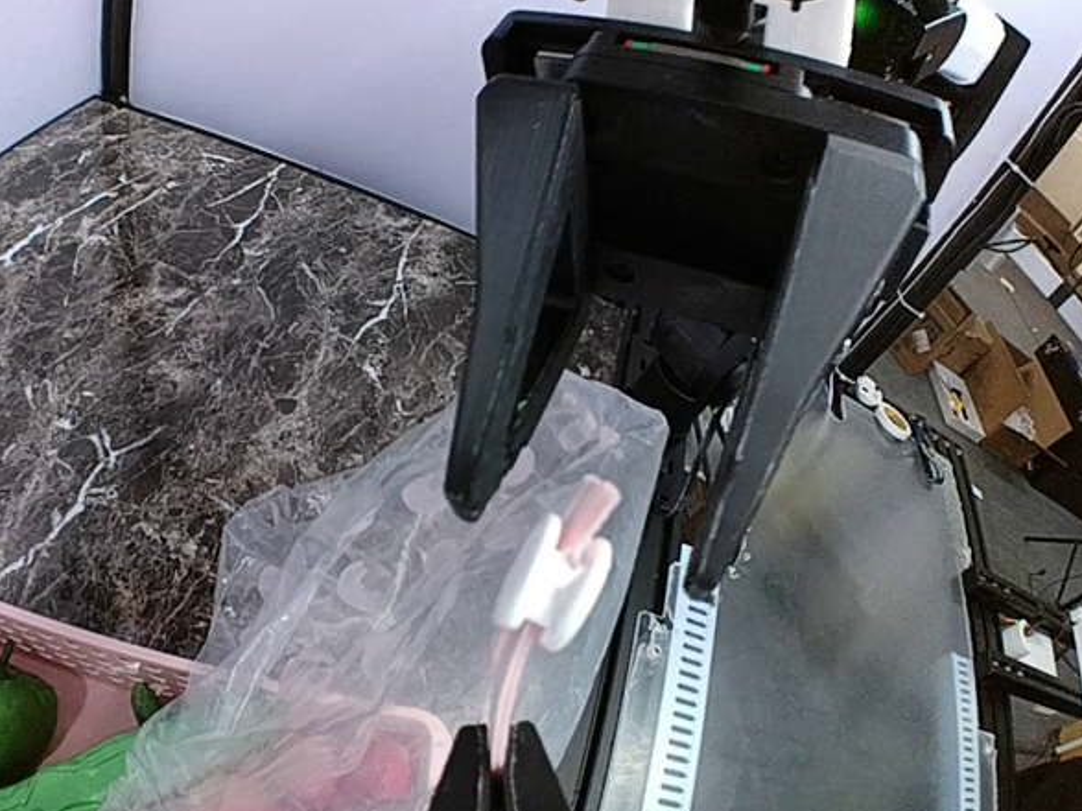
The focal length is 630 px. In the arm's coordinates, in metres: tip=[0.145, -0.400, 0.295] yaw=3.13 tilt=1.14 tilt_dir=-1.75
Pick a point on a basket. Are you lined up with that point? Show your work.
Basket: pixel (21, 618)
Going straight down, the gripper lands at: (351, 806)
Error right in the image: about -0.168 m
Error up in the image: about 0.058 m
Image right, in the arm's axes = (cos(yaw), sin(yaw)) = (cos(3.13), sin(3.13)) = (-1.000, 0.012)
Image up, in the arm's axes = (-sin(yaw), cos(yaw)) = (-0.012, -1.000)
Move = error right * image right + error up * image up = -0.168 * (-1.000, 0.012) + 0.058 * (-0.012, -1.000) = (0.167, -0.060) m
New position = tip + move = (0.145, -0.400) + (0.167, -0.060) = (0.312, -0.460) m
Length of the move = sqrt(0.167^2 + (-0.060)^2) = 0.177 m
Lined up (within 0.02 m)? 0.177 >= 0.02, so no
